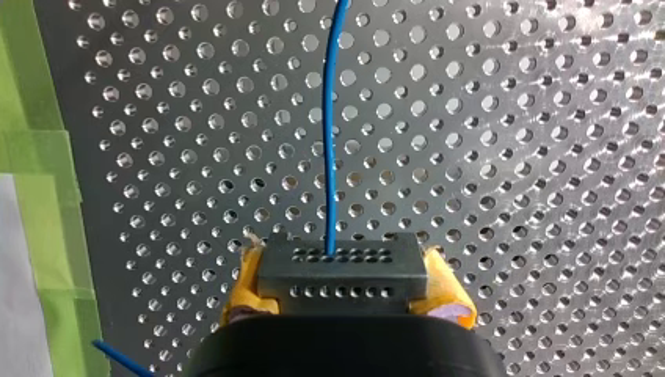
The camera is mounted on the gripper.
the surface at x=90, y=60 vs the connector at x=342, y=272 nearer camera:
connector at x=342, y=272
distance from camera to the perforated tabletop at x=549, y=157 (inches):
11.0
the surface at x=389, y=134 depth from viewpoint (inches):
11.0
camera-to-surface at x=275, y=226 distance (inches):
11.9
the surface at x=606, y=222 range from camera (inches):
11.5
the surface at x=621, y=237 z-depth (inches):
11.6
